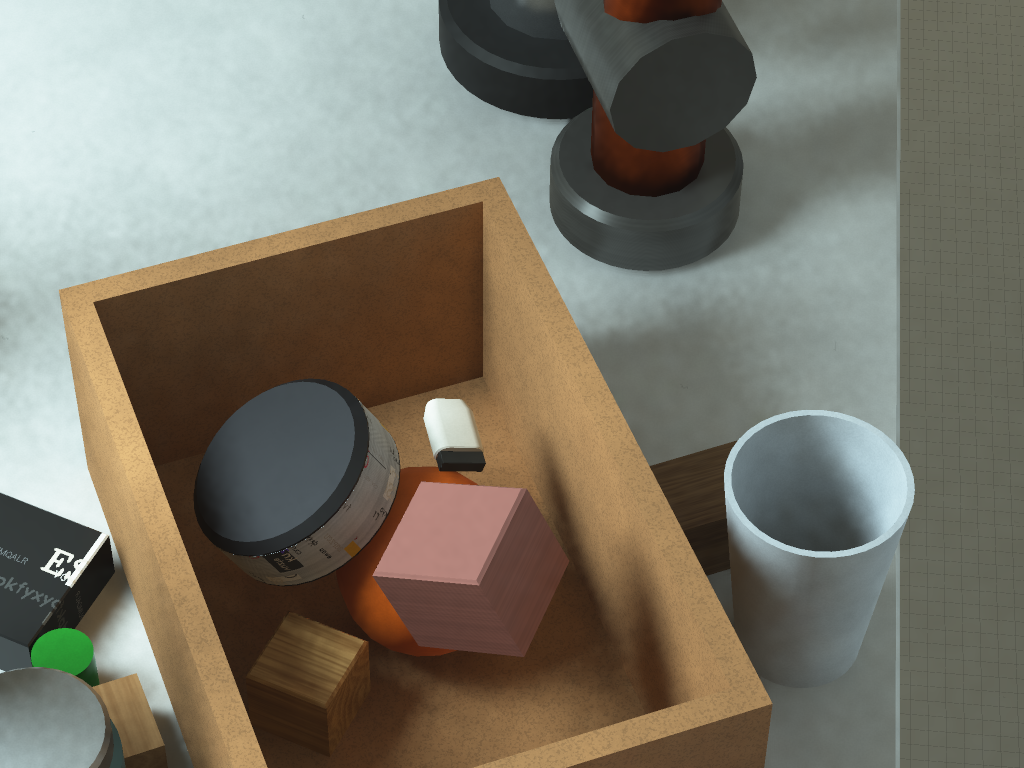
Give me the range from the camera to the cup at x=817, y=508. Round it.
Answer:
~1.2 metres
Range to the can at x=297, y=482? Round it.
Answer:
~1.2 metres
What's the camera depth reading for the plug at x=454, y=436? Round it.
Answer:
~1.2 metres
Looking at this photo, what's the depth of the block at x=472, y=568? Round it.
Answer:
~1.1 metres
